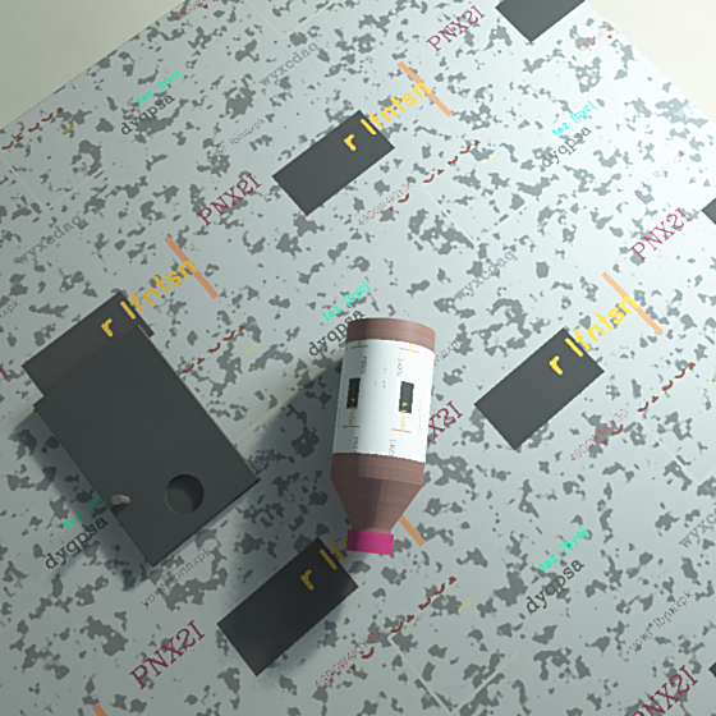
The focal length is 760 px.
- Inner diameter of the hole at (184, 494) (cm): 3
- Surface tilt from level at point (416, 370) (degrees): 38
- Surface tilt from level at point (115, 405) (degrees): 0
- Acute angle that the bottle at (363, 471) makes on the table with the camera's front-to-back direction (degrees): 6
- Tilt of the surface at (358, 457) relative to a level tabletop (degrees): 25
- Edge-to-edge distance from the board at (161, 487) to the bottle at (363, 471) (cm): 5
